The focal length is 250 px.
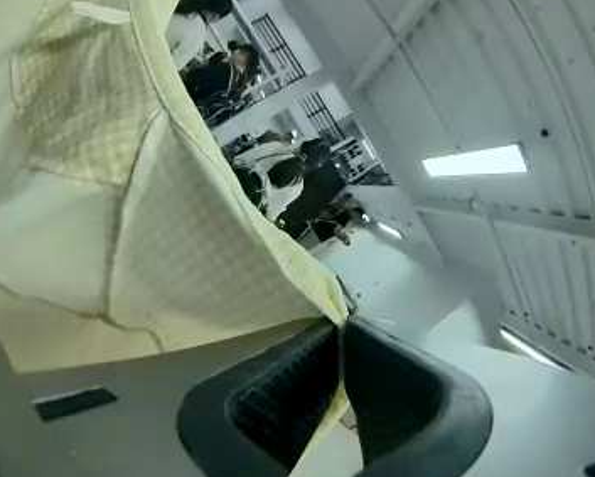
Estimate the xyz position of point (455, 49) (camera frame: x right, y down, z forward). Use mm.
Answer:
(1235, -1498, 1439)

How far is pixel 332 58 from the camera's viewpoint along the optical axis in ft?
10.844

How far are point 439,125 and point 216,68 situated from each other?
225.0cm

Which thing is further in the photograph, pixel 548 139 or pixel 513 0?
pixel 548 139

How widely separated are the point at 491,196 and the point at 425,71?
4.865 ft

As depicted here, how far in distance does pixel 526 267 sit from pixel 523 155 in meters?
1.804

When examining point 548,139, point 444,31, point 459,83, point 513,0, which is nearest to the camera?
point 513,0

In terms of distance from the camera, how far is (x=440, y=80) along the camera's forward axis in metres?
1.826

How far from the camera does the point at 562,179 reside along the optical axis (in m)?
1.243

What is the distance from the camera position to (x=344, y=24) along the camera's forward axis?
104.05 inches

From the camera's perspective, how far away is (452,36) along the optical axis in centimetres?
137.5

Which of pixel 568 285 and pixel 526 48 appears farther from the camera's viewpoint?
pixel 568 285

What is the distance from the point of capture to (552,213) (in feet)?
4.941

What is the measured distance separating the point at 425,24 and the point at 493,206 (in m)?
1.978

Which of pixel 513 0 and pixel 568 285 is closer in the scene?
pixel 513 0

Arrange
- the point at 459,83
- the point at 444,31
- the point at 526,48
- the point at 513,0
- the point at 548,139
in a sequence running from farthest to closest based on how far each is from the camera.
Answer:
the point at 459,83 → the point at 444,31 → the point at 548,139 → the point at 526,48 → the point at 513,0

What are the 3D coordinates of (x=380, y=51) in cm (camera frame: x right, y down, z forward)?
(80.8, -194.0, 211.6)

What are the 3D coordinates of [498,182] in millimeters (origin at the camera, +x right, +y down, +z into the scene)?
(1932, -487, 1962)

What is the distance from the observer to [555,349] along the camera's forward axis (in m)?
2.186

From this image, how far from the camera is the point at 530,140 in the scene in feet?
4.405

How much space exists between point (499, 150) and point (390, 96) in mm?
2030

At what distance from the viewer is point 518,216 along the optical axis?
1826 mm

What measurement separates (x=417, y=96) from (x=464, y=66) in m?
0.862
